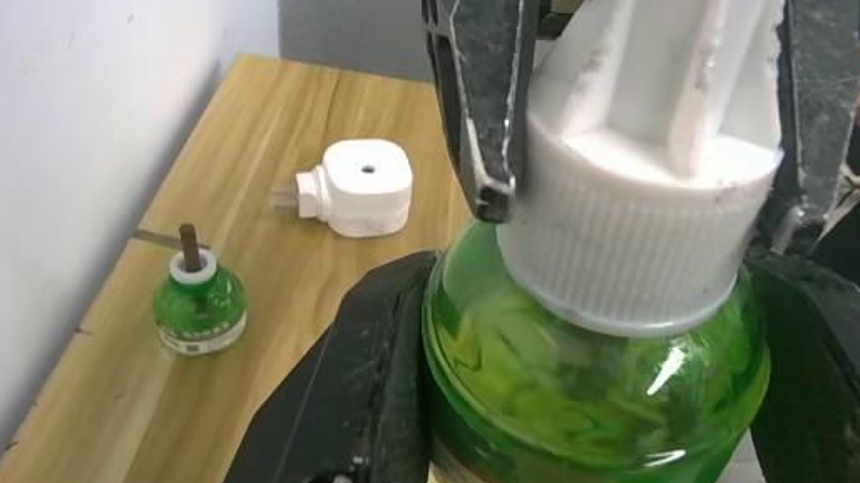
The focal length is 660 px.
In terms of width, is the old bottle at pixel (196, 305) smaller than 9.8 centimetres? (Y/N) Y
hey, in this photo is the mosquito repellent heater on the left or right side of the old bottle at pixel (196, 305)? right
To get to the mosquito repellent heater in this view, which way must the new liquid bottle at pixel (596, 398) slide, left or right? left
